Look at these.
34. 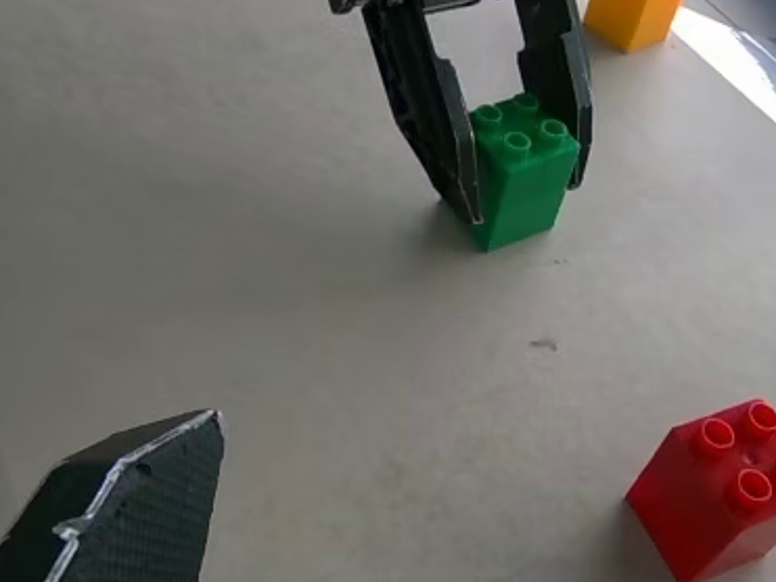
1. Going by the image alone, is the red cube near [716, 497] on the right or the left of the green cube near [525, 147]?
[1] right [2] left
1
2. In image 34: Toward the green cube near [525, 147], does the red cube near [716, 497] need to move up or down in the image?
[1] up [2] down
1
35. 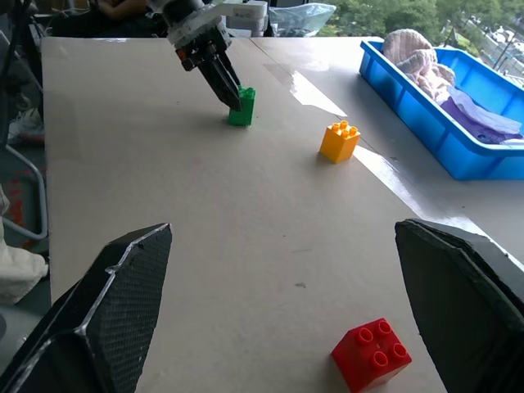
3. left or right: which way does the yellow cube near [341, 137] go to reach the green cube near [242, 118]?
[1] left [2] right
1
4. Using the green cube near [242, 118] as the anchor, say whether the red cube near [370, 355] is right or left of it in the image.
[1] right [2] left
1
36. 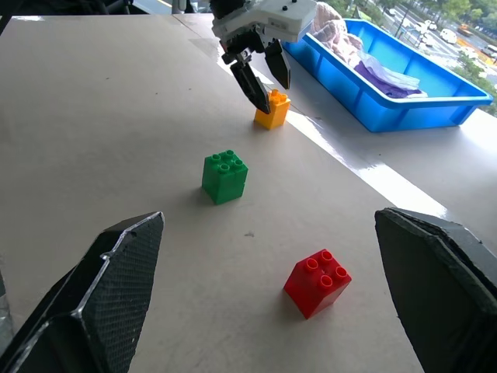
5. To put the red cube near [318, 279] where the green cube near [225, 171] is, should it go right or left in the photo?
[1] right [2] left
2
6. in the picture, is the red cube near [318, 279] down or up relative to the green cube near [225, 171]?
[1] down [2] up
1
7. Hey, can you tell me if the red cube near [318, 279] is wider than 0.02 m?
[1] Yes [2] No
1
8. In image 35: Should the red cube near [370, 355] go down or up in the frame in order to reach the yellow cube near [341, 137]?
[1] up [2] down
1
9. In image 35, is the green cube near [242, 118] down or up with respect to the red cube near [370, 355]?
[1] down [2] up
2
